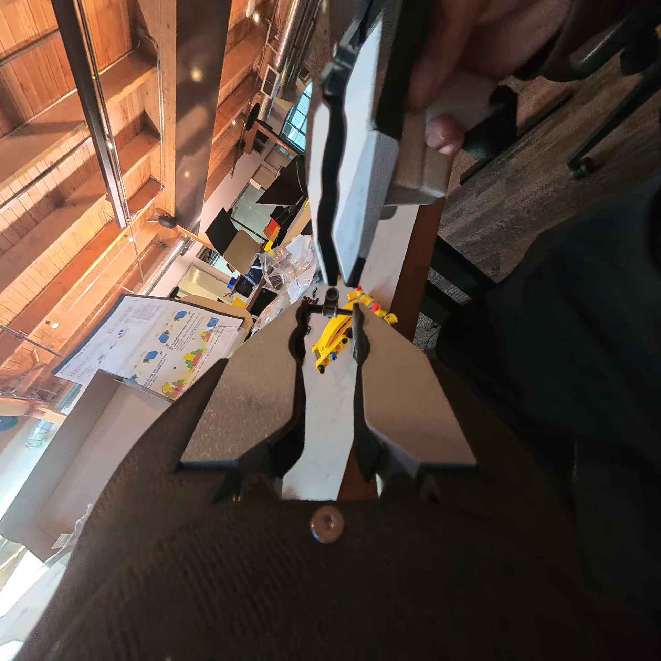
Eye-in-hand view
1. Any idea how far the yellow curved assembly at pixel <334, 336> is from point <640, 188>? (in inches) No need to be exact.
Roughly 10 inches in a straight line.
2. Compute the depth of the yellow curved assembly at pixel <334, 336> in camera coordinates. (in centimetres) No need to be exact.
Depth: 25 centimetres.
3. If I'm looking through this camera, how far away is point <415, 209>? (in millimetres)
Close to 303 millimetres.
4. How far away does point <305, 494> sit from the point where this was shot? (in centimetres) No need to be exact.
Approximately 21 centimetres.
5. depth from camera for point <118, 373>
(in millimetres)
It's 684 millimetres away.
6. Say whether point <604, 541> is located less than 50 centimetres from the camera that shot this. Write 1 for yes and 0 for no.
1
